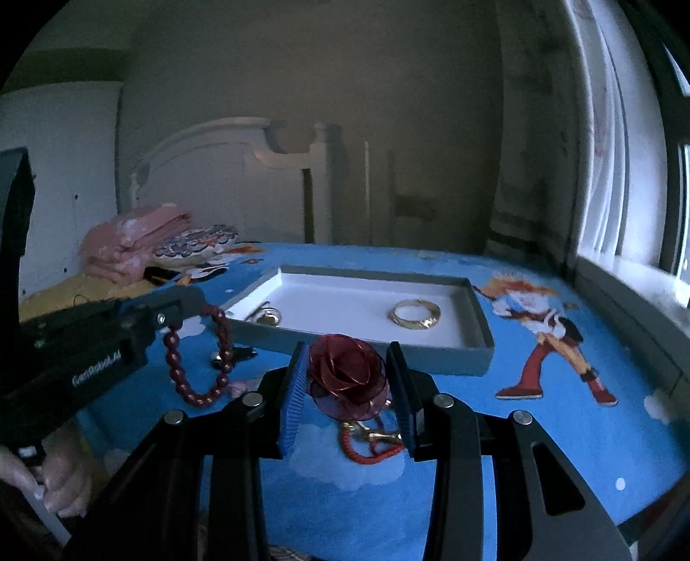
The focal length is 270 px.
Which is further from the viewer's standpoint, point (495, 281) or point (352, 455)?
point (495, 281)

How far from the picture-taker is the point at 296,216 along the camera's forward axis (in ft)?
3.734

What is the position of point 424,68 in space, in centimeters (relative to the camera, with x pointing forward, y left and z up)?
(78.2, -31.3, 88.3)

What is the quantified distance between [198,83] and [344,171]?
1105 millimetres

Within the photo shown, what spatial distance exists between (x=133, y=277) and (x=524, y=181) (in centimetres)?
152.3

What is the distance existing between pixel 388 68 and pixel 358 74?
0.133 metres

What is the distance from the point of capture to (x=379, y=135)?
3.109 feet

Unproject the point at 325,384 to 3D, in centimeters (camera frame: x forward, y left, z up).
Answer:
(10.3, 0.9, -4.0)

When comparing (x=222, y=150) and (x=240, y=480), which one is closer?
(x=240, y=480)

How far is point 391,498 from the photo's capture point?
12.4 cm

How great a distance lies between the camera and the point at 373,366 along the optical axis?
4.26 inches

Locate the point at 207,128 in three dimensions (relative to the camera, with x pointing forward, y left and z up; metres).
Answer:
(1.061, 0.724, 0.811)

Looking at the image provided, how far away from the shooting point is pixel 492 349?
20.6 centimetres

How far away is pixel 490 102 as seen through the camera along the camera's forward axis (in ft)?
2.486

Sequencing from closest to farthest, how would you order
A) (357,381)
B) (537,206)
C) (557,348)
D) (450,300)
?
(357,381) < (557,348) < (450,300) < (537,206)

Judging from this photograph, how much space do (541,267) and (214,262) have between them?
0.764m

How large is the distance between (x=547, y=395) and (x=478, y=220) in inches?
36.28

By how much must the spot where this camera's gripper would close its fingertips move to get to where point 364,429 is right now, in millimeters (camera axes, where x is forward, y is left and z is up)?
(42, -11, -66)

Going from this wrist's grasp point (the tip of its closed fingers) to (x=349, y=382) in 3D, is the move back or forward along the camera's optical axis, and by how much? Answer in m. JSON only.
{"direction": "back", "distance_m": 0.026}

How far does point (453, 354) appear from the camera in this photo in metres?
0.217

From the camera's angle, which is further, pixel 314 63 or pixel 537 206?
pixel 314 63

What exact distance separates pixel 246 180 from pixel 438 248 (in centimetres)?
93.0

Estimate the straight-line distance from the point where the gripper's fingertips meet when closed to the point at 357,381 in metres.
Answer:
0.027

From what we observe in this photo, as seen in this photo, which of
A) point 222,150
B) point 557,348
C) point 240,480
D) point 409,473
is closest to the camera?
point 240,480

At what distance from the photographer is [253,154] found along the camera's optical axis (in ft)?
3.542

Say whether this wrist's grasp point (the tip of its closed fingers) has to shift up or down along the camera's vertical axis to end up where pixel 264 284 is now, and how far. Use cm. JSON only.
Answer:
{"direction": "up", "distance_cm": 3.8}

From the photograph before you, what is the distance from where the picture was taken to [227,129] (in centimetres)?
105.3
